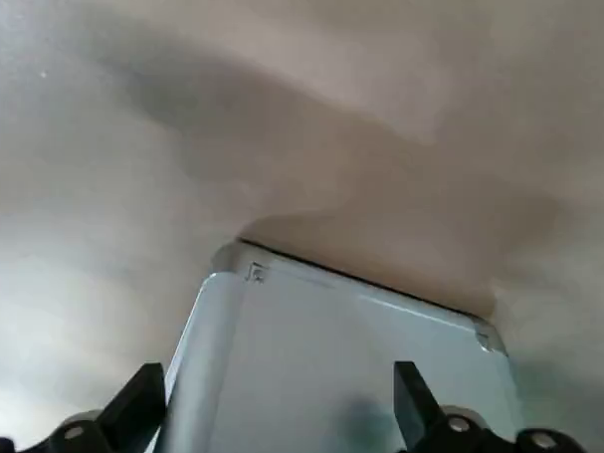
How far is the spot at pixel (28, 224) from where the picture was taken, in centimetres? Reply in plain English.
The z-distance from the camera to the spot at pixel (28, 224) is 19.6 cm.

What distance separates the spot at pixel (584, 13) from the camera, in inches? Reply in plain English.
The spot at pixel (584, 13) sits 4.2 in from the camera.

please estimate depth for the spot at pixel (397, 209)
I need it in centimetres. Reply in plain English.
In this image, the depth of the spot at pixel (397, 209) is roughly 16.3 cm.

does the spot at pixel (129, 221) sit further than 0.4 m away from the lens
nope

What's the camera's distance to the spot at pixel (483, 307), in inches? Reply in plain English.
In camera coordinates, the spot at pixel (483, 307) has a depth of 8.0 in.

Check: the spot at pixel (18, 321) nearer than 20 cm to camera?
nope

